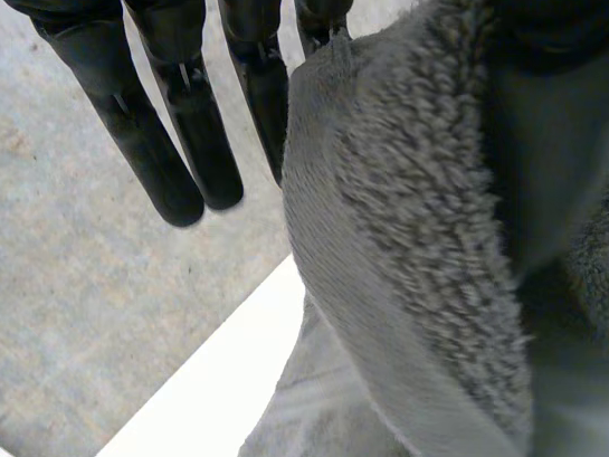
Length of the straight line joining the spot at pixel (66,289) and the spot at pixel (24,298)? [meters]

0.056 meters.

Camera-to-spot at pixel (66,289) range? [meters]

0.656 meters.

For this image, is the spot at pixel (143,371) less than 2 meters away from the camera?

Yes.

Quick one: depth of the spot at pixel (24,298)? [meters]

0.640 meters.

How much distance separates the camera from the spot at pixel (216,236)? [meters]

0.721 meters.

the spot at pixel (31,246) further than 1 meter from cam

No.

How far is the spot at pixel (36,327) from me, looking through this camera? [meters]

0.643 meters.

